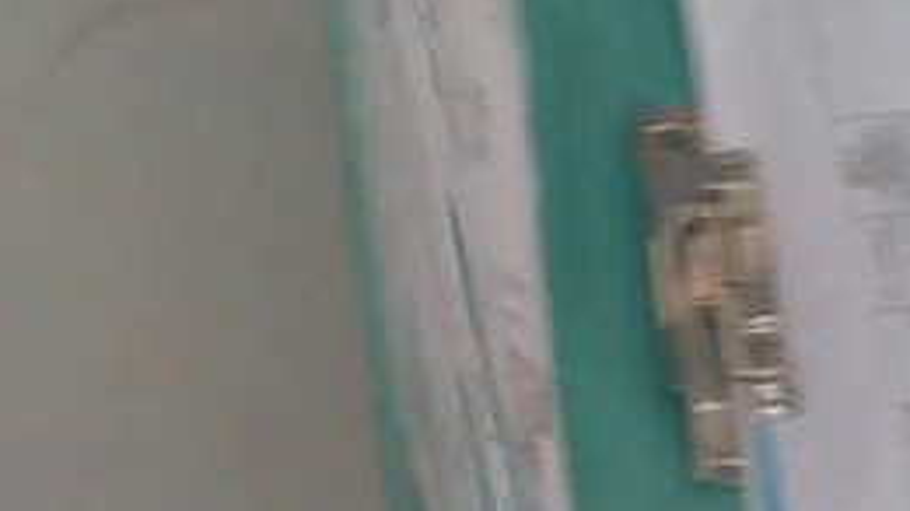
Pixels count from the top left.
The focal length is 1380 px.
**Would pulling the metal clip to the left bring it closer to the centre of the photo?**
yes

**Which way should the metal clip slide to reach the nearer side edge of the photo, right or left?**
right

